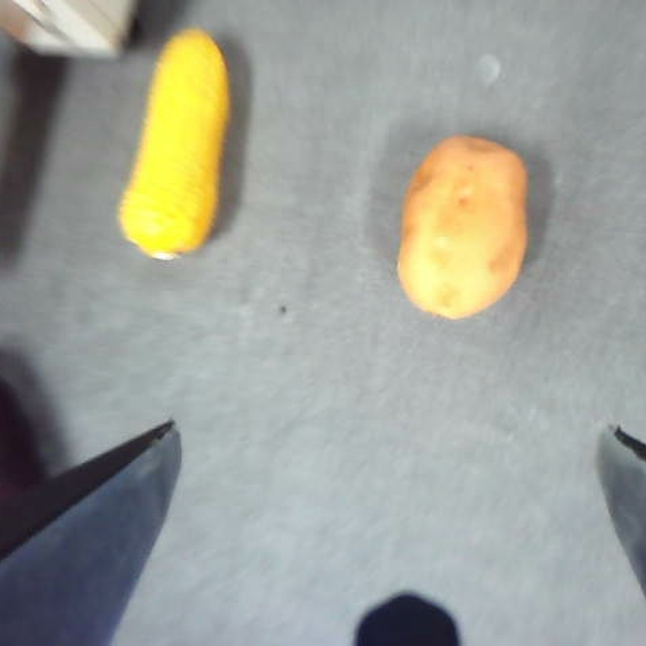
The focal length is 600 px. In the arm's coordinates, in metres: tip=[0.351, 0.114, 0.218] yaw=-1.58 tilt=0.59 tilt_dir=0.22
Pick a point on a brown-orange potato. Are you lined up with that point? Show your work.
Brown-orange potato: at (463, 225)
Where the gripper would land: (451, 442)
Gap right in the picture ~ 0.010 m
Gap up in the picture ~ 0.100 m
Picture right, in the arm's axes = (cos(yaw), sin(yaw)) = (cos(-1.58), sin(-1.58)) = (-0.009, -1.000)
Picture up, in the arm's axes = (-sin(yaw), cos(yaw)) = (1.000, -0.009)
Move = gap right * picture right + gap up * picture up = 0.010 * (-0.009, -1.000) + 0.100 * (1.000, -0.009) = (0.100, -0.011) m
Target = tip + move = (0.351, 0.114) + (0.100, -0.011) = (0.451, 0.103) m
Length of the move = sqrt(0.100**2 + (-0.011)**2) = 0.101 m
Lined up (within 0.02 m)? 0.101 >= 0.02, so no
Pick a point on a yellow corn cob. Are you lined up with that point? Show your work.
Yellow corn cob: at (175, 146)
Where the gripper would land: (451, 442)
Gap right in the picture ~ -0.144 m
Gap up in the picture ~ 0.156 m
Picture right, in the arm's axes = (cos(yaw), sin(yaw)) = (cos(-1.58), sin(-1.58)) = (-0.009, -1.000)
Picture up, in the arm's axes = (-sin(yaw), cos(yaw)) = (1.000, -0.009)
Move = gap right * picture right + gap up * picture up = -0.144 * (-0.009, -1.000) + 0.156 * (1.000, -0.009) = (0.157, 0.143) m
Target = tip + move = (0.351, 0.114) + (0.157, 0.143) = (0.508, 0.257) m
Length of the move = sqrt(0.157**2 + 0.143**2) = 0.212 m
Lined up (within 0.02 m)? 0.212 >= 0.02, so no
